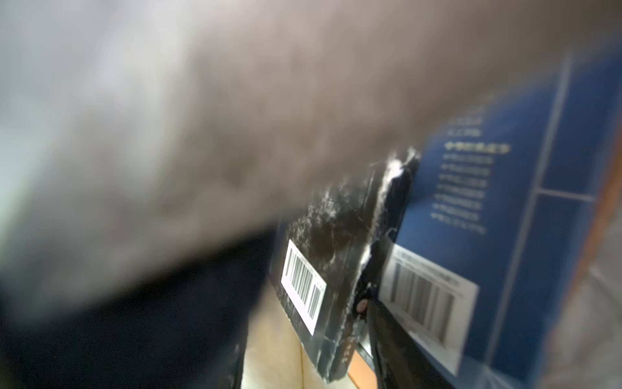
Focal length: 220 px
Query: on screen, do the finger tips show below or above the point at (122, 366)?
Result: above
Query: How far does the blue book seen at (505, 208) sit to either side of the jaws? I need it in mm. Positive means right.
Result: +58
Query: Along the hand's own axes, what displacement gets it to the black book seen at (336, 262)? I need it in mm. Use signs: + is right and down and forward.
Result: +12, -16, +13
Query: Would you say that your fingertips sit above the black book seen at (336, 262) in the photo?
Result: no
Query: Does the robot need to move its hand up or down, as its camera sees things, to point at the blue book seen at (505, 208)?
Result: up
